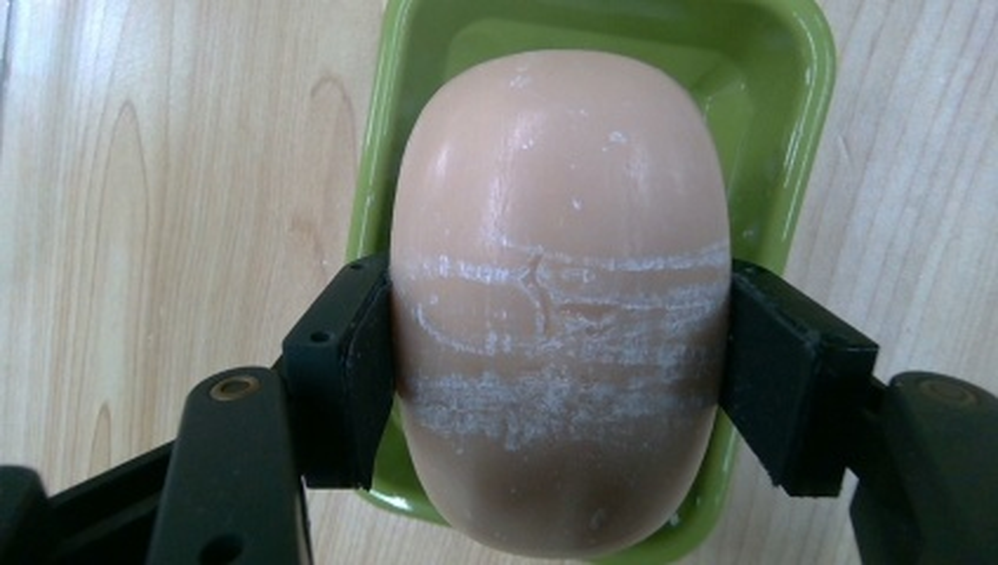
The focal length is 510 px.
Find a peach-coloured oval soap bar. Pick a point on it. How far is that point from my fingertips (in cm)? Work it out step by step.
Where the fingertips would meet: at (544, 291), depth ≈ 11.2 cm
Peach-coloured oval soap bar: at (563, 255), depth ≈ 6.6 cm
Forward = object depth - fingertip depth = 6.6 - 11.2 = -4.6 cm
Right of the fingertips ≈ -0.2 cm
Down from the fingertips ≈ -0.5 cm
Total distance = √(forward² + right² + down²) = √((-4.6)² + (-0.2)² + (-0.5)²) = 4.6 cm
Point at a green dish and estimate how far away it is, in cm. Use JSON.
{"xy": [747, 50], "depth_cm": 11.0}
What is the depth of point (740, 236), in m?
0.113
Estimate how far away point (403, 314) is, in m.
0.076
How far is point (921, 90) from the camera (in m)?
0.125
